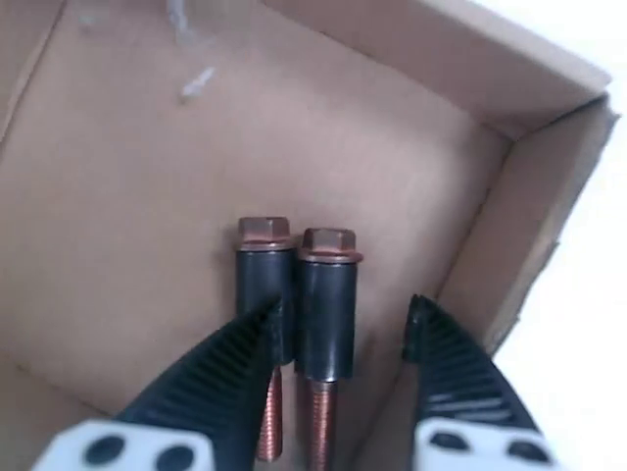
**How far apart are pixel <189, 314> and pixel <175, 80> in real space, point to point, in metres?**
0.076 metres

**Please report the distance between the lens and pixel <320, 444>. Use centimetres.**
13.2 centimetres

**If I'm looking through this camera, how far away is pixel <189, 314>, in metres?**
0.146 metres

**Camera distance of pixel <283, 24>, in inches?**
5.6 inches

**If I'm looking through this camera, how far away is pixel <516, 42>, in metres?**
0.104 metres

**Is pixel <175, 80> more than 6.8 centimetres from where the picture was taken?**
yes

